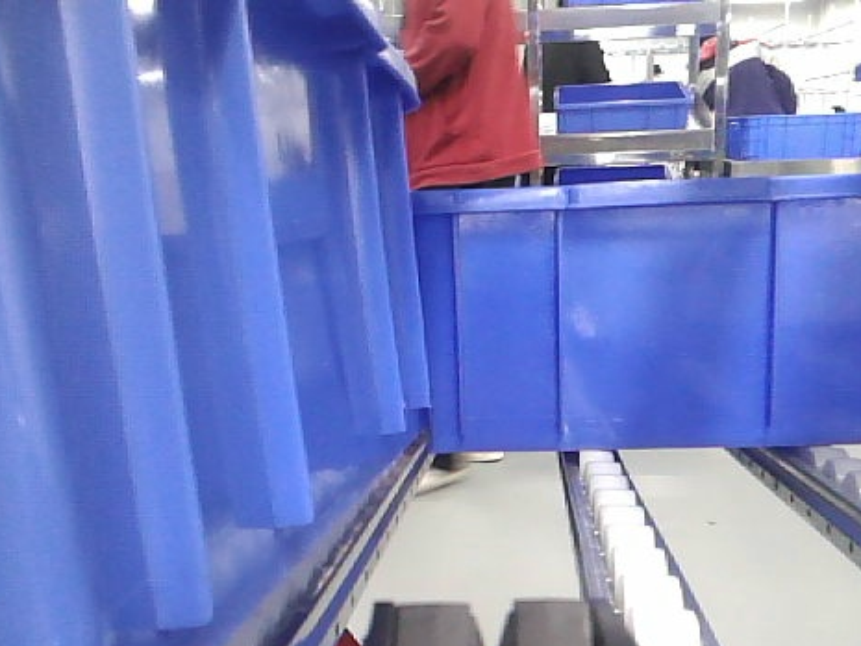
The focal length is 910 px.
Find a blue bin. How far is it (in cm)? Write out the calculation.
Location: (708, 313)
Edge pixels: (682, 182), (689, 445)
Span in pixels = √((689 - 682)² + (445 - 182)²) = 263 px
True span ≈ 16.5 cm
Distance = focal length · true span / span in pixels = 910 · 16.5 / 263 = 57.1 cm
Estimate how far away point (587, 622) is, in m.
0.101
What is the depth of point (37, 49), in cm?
18.2
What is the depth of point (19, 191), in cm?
18.0
